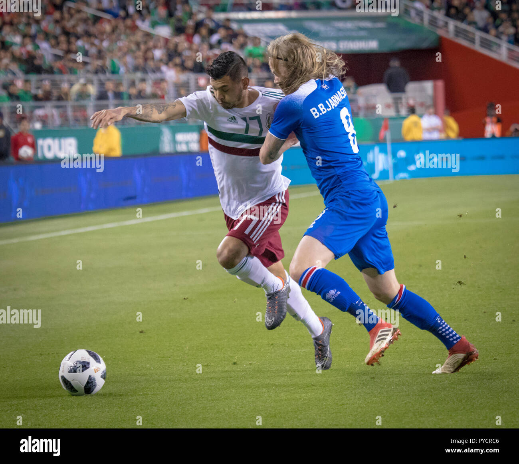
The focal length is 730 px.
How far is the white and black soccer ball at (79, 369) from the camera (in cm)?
480.5
